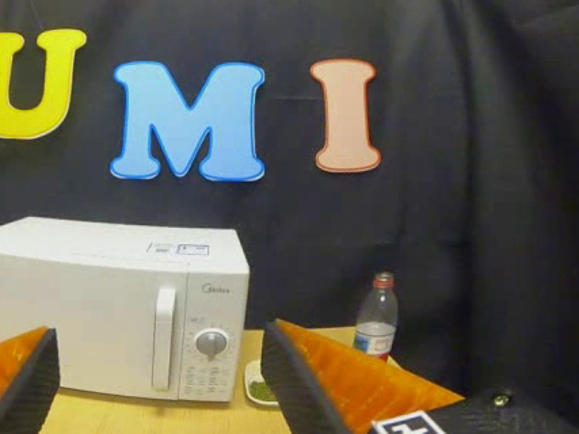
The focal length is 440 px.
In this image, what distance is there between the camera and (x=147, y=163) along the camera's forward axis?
933 mm

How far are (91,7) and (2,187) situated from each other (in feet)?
1.82

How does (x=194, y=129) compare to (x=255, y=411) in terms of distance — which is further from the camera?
(x=194, y=129)

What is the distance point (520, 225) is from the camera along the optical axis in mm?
908

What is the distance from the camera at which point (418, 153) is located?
1043mm

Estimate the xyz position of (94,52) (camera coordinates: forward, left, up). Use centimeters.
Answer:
(88.8, 44.0, 43.7)

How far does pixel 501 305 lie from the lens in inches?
36.31

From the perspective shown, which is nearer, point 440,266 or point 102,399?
point 102,399

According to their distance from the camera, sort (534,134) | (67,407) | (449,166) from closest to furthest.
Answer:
(67,407), (534,134), (449,166)

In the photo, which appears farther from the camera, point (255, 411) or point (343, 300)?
point (343, 300)

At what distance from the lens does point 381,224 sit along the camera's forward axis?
104.9 cm

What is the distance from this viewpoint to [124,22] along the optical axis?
0.90m

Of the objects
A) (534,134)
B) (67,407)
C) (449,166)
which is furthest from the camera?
(449,166)

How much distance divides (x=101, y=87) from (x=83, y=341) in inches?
26.66

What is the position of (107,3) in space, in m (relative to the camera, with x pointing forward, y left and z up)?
(0.888, 0.415, 0.592)

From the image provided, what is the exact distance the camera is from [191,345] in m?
0.54

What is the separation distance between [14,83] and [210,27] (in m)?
0.50

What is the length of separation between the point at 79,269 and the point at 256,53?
0.73 metres

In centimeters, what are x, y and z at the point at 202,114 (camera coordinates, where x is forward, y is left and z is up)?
(95.2, 18.9, 26.1)

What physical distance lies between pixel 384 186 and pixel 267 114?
33.7cm

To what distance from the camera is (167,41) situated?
92.6 centimetres

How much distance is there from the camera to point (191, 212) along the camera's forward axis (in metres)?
0.96

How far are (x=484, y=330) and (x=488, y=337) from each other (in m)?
0.02
